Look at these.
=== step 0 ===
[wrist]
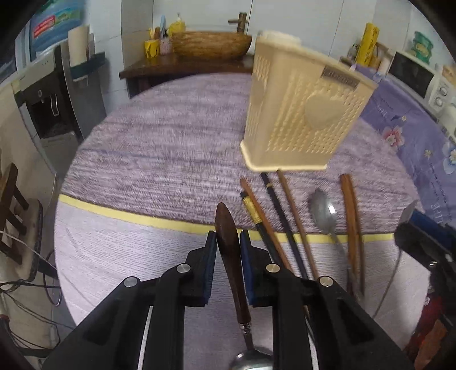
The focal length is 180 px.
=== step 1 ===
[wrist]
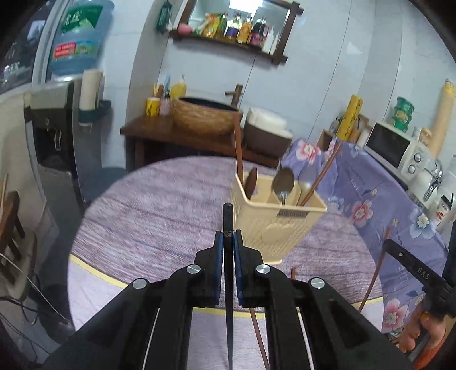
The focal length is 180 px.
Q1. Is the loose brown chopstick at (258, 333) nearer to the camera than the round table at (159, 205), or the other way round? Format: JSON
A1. {"answer": "loose brown chopstick"}

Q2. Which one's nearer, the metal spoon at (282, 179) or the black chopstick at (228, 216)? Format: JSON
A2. {"answer": "black chopstick"}

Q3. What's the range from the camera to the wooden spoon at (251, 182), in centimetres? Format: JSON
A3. {"answer_cm": 25}

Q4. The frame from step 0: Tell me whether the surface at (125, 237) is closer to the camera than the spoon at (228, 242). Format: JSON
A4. {"answer": false}

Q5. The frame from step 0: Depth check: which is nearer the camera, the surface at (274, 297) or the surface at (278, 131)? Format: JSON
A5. {"answer": "surface at (274, 297)"}

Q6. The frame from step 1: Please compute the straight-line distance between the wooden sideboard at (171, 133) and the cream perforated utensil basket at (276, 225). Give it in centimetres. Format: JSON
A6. {"answer_cm": 67}

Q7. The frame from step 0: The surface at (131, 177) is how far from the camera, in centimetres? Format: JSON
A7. {"answer_cm": 19}

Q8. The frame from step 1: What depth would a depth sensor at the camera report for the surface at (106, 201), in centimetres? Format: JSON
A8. {"answer_cm": 32}

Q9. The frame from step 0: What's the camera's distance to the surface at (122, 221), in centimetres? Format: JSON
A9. {"answer_cm": 16}

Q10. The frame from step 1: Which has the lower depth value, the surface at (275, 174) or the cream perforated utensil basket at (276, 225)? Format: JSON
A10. {"answer": "cream perforated utensil basket at (276, 225)"}

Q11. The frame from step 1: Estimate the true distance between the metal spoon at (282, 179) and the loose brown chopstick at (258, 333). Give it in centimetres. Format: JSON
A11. {"answer_cm": 25}

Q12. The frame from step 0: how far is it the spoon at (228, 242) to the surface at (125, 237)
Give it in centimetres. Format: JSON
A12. {"answer_cm": 11}

